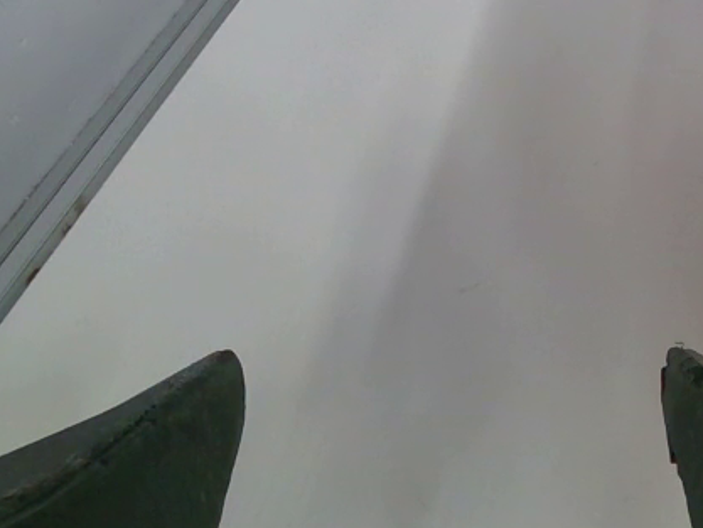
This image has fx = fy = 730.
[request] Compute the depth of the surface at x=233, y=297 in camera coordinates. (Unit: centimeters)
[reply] Looks like 27.6 centimeters.
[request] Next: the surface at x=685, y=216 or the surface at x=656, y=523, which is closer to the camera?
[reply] The surface at x=656, y=523 is nearer.
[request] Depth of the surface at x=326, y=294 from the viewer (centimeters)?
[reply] It's roughly 27.1 centimeters from the lens.
